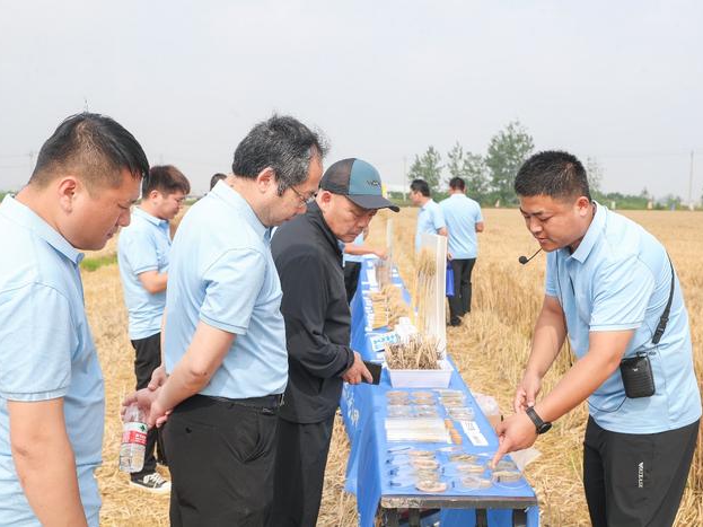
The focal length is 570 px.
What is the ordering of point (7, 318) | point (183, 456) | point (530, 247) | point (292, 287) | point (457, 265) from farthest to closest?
point (530, 247)
point (457, 265)
point (292, 287)
point (183, 456)
point (7, 318)

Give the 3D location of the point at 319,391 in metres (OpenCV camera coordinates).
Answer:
(-0.15, 0.60, 2.68)

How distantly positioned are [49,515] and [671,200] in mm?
87619

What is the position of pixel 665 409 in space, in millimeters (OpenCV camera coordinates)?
(1255, 583, 2327)

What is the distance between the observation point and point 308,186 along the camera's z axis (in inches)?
85.0

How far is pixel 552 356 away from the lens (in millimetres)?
2919

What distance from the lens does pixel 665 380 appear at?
2.33m

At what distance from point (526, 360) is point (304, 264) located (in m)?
4.39

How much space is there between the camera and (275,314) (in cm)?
212

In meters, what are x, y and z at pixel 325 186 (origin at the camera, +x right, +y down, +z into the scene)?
(-0.13, -0.38, 2.81)

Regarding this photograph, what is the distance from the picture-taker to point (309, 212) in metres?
2.75

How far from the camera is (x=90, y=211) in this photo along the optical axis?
1.40 metres

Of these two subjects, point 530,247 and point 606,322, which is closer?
point 606,322

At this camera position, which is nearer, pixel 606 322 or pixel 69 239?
pixel 69 239

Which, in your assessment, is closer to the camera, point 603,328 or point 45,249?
point 45,249

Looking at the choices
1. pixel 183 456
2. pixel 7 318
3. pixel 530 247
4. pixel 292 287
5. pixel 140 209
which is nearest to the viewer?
pixel 7 318

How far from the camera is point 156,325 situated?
3.78 m

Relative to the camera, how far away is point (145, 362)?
3774 millimetres

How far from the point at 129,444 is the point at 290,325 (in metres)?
0.82

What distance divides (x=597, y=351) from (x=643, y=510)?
73cm

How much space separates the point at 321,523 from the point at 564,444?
6.53ft

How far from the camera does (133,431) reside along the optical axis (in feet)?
7.15

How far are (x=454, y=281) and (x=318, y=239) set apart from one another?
6056mm
